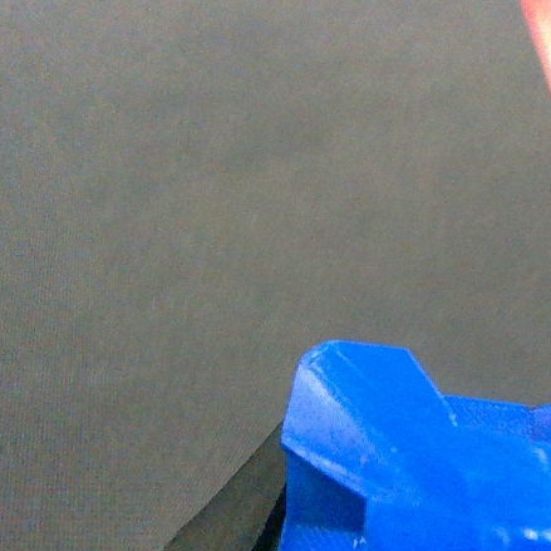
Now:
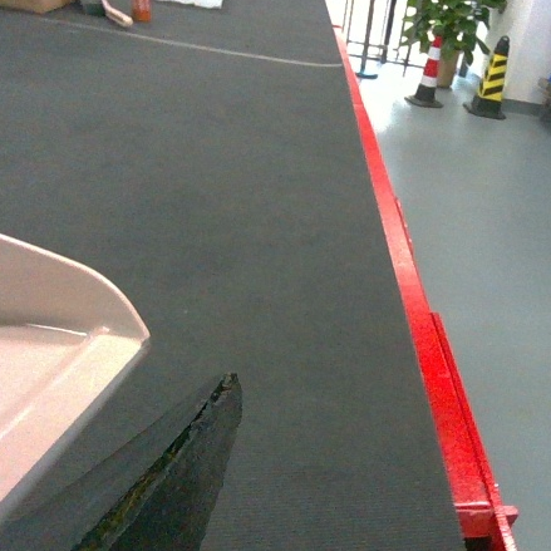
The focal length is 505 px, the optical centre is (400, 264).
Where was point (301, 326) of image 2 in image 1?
[440, 252]
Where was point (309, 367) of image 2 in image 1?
[457, 332]
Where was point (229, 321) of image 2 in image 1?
[323, 239]
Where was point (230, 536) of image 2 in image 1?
out of view
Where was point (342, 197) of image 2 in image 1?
[486, 25]
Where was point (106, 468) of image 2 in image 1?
on the gripper
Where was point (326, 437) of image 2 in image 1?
hidden
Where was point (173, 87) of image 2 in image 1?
out of view
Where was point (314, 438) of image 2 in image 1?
hidden
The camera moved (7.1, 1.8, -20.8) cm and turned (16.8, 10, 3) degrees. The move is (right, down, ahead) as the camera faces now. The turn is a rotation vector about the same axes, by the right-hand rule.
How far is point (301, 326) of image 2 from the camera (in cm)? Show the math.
Match in image 1: (440, 252)
Lens distortion: small
With the camera's turn undone = (440, 252) rotated by (-16.8, -10, -3) degrees = (354, 404)
Parallax in y = 404 - 326 = 78 px
Pixels from centre = 404 - 264 = 140 px
Depth = (focal length * move down - pixels from centre * move ahead) / parallax = (505 * 1.8 - 140 * (-20.8)) / 78 = (909 - (-2912)) / 78 = 3821 / 78 = 49.0 cm
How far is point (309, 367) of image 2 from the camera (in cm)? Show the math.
Match in image 1: (457, 332)
Lens distortion: small
With the camera's turn undone = (457, 332) rotated by (-16.8, -10, -3) degrees = (377, 492)
Parallax in y = 492 - 367 = 125 px
Pixels from centre = 492 - 264 = 228 px
Depth = (focal length * move down - pixels from centre * move ahead) / parallax = (505 * 1.8 - 228 * (-20.8)) / 125 = (909 - (-4742.4)) / 125 = 5651.4 / 125 = 45.2 cm
